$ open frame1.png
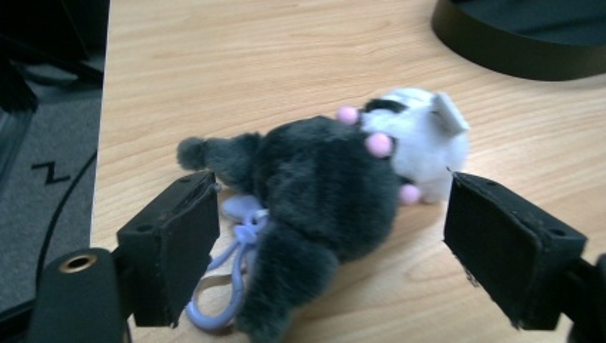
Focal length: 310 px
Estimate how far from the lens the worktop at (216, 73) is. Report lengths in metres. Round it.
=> 0.24
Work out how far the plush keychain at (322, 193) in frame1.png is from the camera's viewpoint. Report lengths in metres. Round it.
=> 0.12
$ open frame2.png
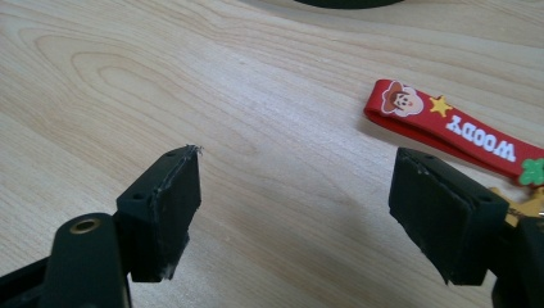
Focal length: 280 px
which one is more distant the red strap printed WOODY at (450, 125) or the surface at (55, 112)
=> surface at (55, 112)
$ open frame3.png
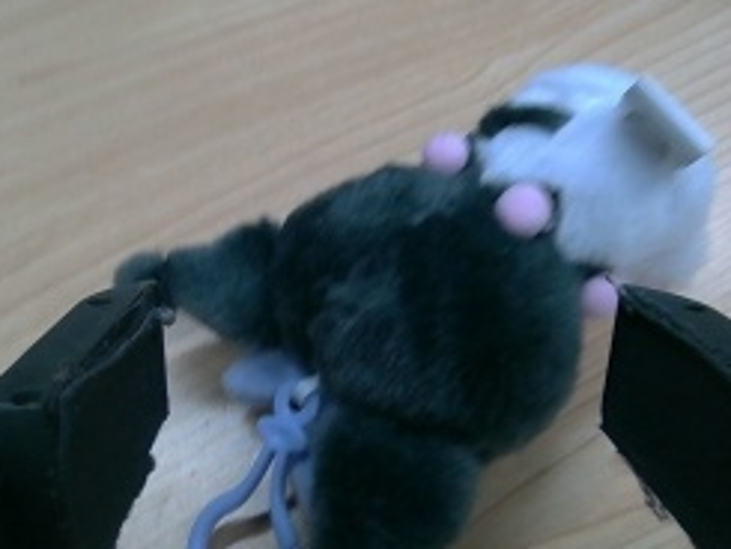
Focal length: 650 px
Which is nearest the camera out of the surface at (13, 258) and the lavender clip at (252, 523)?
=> lavender clip at (252, 523)
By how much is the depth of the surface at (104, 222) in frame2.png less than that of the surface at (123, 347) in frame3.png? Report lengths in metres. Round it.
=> 0.02
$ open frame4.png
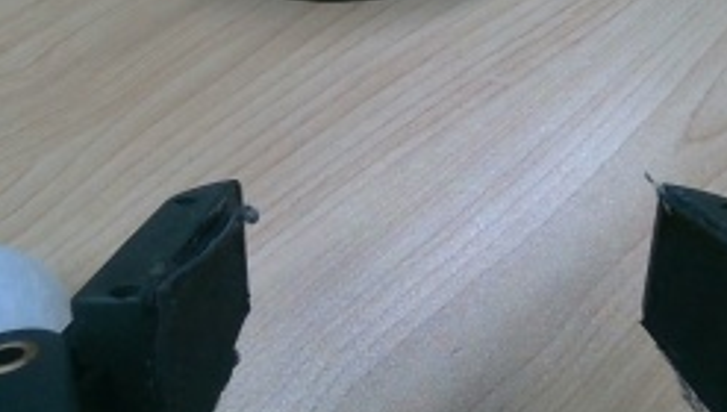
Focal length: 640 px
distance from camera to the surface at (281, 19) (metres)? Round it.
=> 0.22
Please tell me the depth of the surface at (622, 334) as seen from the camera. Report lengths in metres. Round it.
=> 0.14
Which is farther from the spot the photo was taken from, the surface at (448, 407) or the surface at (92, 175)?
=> surface at (92, 175)
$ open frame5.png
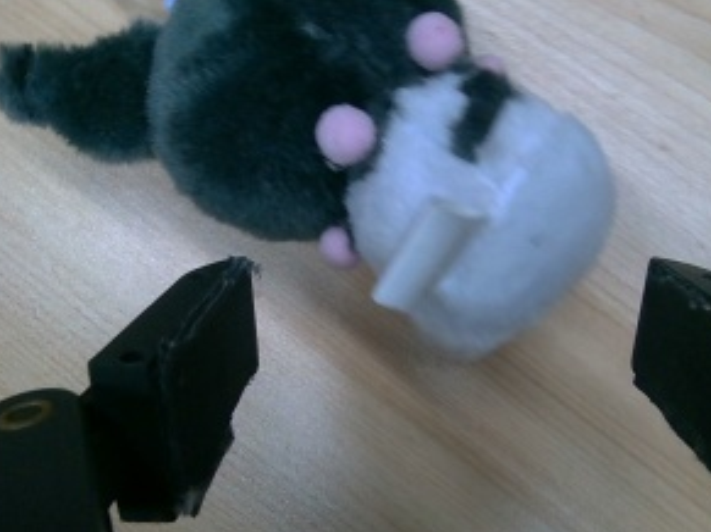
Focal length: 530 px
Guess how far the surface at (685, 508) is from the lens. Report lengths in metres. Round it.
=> 0.13
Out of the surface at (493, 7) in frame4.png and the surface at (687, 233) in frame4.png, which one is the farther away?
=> surface at (493, 7) in frame4.png
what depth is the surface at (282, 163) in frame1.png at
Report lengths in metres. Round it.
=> 0.13
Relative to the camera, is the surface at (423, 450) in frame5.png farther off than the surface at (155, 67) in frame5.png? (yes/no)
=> yes
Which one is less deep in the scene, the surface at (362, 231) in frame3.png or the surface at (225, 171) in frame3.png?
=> surface at (362, 231) in frame3.png
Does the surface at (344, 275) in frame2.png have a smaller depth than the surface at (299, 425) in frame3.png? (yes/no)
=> yes
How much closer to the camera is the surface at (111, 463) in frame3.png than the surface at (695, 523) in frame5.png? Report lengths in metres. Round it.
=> 0.05
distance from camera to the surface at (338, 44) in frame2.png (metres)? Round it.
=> 0.15
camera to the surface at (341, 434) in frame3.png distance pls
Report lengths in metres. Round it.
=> 0.12
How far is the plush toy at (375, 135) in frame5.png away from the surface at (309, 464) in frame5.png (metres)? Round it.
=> 0.09
